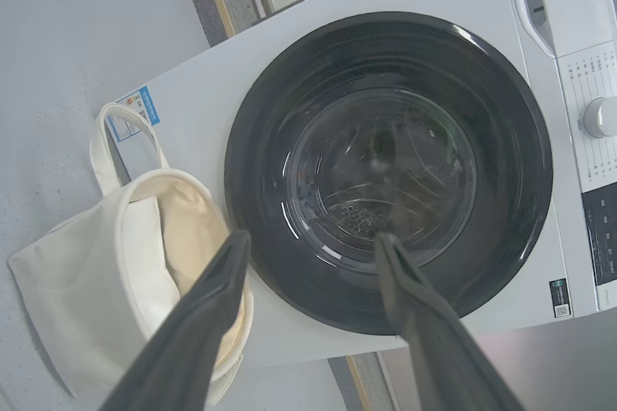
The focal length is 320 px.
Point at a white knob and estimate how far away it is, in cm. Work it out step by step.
Position in the image: (607, 115)
Endpoints: (604, 97), (608, 136)
Size in pixels = √((608 − 604)² + (136 − 97)²) = 39 px
Physical size ≈ 5.3 cm
Depth = focal length × physical size / size in pixels = 320 × 5.3 / 39 = 43.5 cm
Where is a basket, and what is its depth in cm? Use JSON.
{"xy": [81, 290], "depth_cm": 36.9}
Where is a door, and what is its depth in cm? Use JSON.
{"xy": [510, 175], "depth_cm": 43.0}
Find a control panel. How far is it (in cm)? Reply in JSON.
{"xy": [613, 239], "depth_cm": 45.9}
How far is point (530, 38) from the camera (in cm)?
41.0
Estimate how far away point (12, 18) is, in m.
0.501
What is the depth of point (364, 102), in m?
0.491
